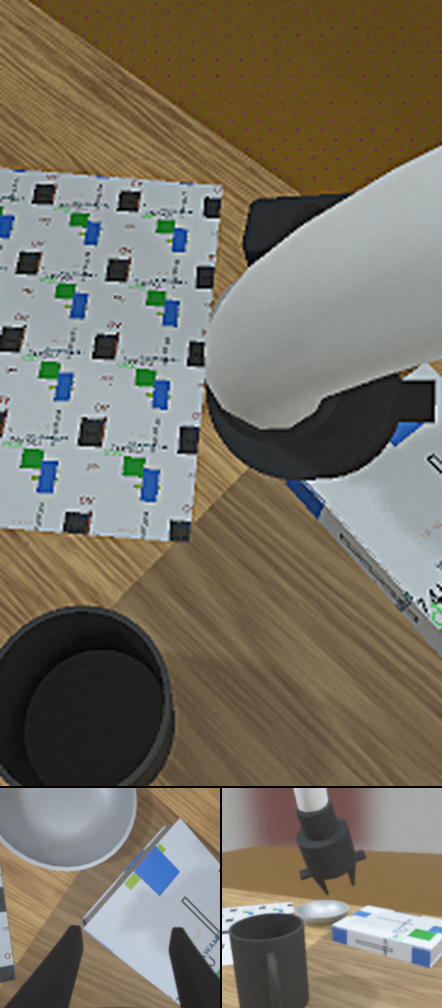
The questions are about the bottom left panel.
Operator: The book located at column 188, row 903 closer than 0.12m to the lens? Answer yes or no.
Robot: No.
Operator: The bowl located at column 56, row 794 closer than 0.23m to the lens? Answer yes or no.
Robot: Yes.
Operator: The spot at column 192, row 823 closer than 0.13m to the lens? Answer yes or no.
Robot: No.
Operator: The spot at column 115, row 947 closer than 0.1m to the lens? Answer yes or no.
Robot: No.
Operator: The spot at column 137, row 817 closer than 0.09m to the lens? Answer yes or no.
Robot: No.
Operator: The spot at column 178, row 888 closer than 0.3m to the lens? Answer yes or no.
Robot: Yes.
